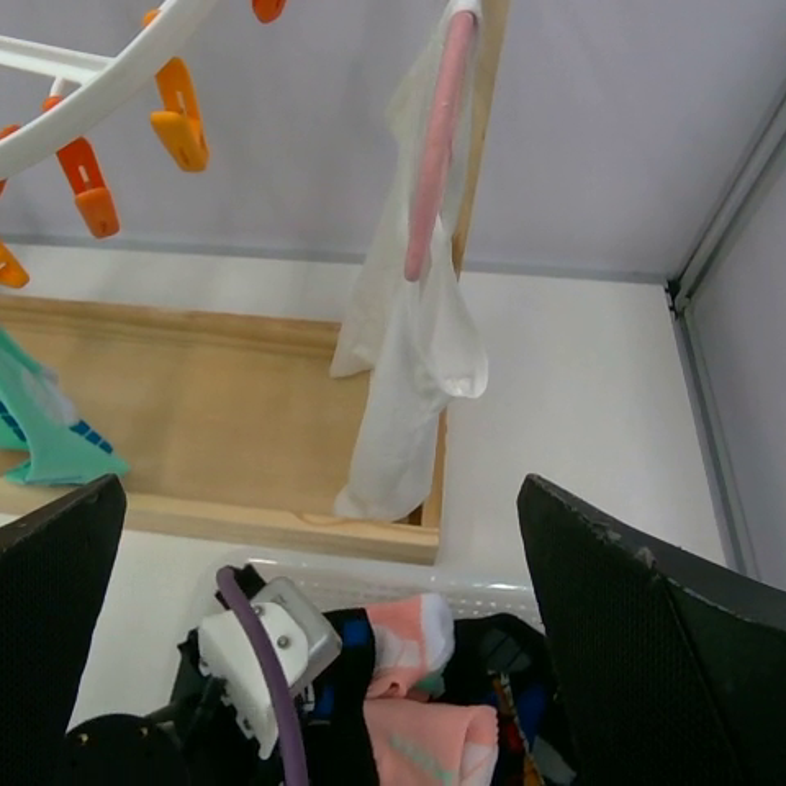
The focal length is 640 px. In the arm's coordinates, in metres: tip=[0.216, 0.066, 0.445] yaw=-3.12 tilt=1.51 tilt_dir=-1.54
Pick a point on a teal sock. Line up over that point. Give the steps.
Teal sock: pixel (69, 454)
Spot straight below the gripper: (343, 755)
Gap right in the image ~ -0.212 m
Gap up in the image ~ 0.191 m
Image right, in the arm's axes = (cos(yaw), sin(yaw)) = (cos(-3.12), sin(-3.12)) = (-1.000, -0.022)
Image up, in the arm's axes = (-sin(yaw), cos(yaw)) = (0.022, -1.000)
Move = gap right * image right + gap up * image up = -0.212 * (-1.000, -0.022) + 0.191 * (0.022, -1.000) = (0.216, -0.186) m
New position = tip + move = (0.216, 0.066) + (0.216, -0.186) = (0.432, -0.120) m
Distance to move = sqrt(0.216**2 + (-0.186)**2) = 0.285 m
Already lined up (within 0.02 m)? 0.285 >= 0.02, so no
